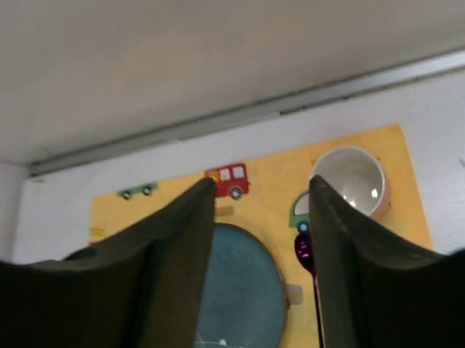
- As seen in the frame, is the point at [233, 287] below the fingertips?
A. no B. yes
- B.
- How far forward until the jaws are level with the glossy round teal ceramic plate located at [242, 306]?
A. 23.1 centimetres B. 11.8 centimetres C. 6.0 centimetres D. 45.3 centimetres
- C.
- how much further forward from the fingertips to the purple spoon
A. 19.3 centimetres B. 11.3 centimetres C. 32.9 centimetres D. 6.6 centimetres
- B.
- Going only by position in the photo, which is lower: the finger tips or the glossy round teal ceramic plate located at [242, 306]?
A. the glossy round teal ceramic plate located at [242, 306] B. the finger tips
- A.
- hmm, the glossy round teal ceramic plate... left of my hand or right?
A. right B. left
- B.
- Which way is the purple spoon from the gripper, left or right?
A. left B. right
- B.
